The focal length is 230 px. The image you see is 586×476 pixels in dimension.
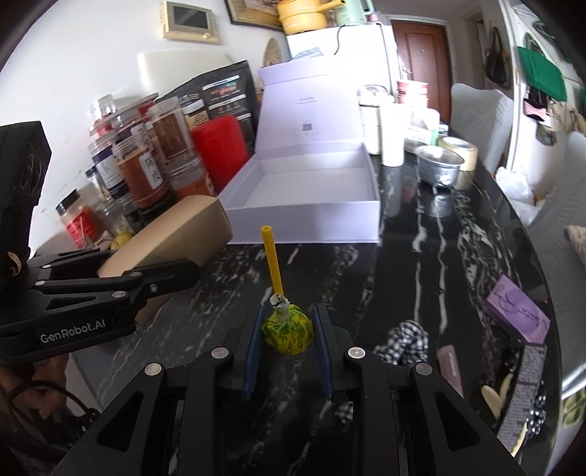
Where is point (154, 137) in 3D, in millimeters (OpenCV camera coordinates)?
(-251, -213, 332)

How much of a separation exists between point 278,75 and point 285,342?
58.1cm

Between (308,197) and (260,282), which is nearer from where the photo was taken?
(260,282)

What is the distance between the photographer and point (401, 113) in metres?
0.338

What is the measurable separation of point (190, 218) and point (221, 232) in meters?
0.028

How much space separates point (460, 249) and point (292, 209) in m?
0.218

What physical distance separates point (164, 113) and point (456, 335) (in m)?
0.482

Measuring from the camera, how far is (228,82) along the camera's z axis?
395 millimetres

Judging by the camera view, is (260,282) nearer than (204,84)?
Yes

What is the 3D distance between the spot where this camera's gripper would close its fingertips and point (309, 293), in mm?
104

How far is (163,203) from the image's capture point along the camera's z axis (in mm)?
311

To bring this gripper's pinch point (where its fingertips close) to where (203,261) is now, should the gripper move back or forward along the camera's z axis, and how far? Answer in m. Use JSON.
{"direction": "forward", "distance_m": 0.023}

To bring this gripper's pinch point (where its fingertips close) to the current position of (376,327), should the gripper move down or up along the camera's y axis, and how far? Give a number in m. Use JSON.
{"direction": "down", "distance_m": 0.034}

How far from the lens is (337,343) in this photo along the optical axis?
8.2 centimetres

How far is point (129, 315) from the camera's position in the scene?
0.077 meters

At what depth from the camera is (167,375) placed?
0.061m

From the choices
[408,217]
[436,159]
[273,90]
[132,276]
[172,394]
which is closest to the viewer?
[172,394]

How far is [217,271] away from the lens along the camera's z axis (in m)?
0.283

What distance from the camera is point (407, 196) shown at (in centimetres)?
32.0

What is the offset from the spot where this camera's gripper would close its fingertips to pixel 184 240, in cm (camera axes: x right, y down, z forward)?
(-6.9, -4.3, 0.8)

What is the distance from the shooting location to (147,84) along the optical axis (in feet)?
1.189

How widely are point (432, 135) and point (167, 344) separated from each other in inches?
23.68

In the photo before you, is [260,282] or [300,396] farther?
[260,282]

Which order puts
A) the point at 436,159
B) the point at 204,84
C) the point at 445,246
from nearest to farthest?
the point at 445,246, the point at 436,159, the point at 204,84

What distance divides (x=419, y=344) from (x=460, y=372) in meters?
0.060

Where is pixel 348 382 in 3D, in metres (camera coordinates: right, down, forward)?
(0.020, 0.044, 0.064)

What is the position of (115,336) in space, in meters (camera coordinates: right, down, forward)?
(-0.075, 0.037, 0.072)
